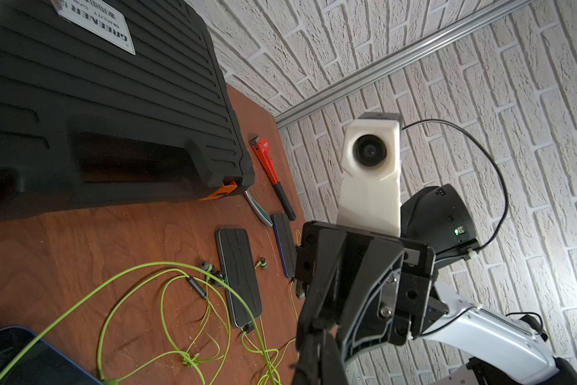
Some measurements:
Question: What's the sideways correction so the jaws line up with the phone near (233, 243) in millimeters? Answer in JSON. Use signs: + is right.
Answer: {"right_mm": -146}

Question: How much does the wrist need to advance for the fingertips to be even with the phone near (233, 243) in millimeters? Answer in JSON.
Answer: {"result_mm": 258}

